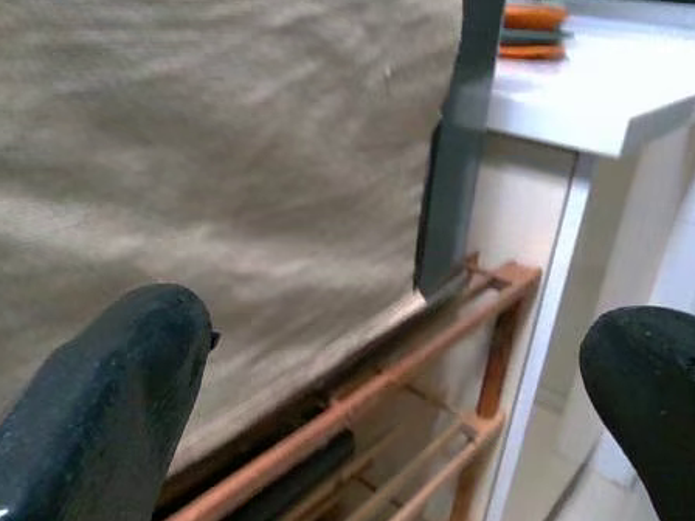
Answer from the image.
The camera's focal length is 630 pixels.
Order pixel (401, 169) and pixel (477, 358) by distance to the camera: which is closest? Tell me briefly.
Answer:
Pixel (401, 169), by the look of it.
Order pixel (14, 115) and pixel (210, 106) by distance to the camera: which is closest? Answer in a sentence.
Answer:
It looks like pixel (14, 115) is nearer.
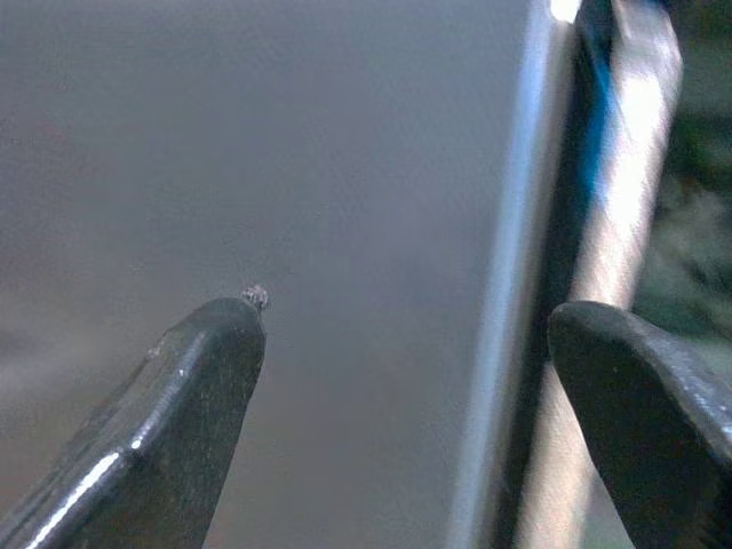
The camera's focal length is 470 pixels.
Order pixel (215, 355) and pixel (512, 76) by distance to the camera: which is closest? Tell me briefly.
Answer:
Pixel (215, 355), by the look of it.
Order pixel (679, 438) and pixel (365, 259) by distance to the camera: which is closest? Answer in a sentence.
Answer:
It looks like pixel (679, 438) is nearer.
